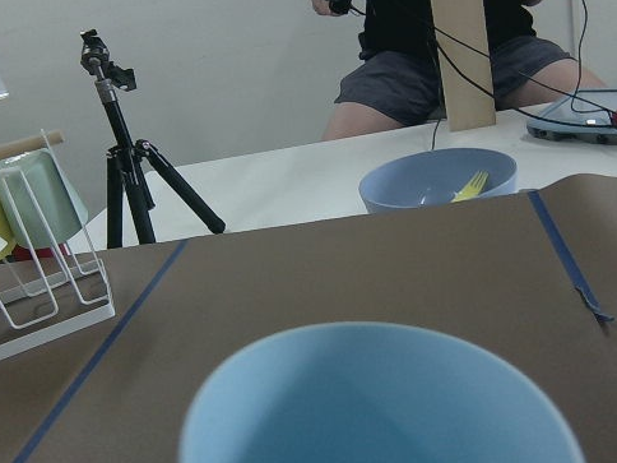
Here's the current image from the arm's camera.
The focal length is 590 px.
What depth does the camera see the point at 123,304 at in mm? around 546 mm
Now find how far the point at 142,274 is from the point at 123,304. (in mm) around 47 mm
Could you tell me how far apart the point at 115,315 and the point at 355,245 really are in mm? around 222 mm
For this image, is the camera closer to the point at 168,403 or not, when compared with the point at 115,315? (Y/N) Y
